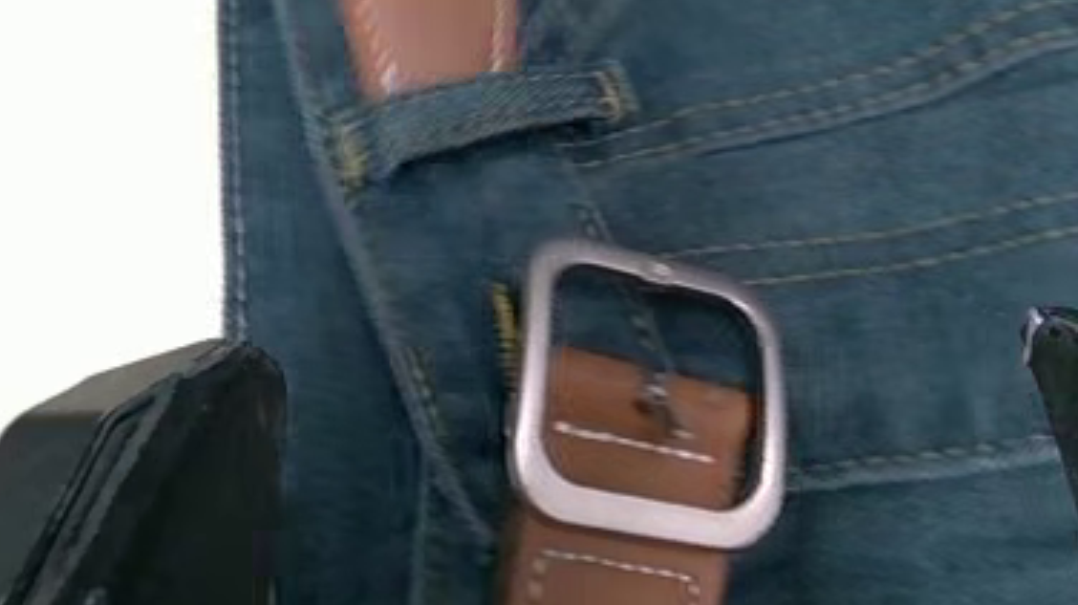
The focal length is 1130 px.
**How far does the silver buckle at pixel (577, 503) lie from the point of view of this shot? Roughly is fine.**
13 centimeters

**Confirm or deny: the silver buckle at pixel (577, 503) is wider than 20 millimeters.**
yes

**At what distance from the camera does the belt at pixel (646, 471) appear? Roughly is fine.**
13 centimeters

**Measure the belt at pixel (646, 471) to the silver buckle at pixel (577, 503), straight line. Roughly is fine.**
1 centimeter

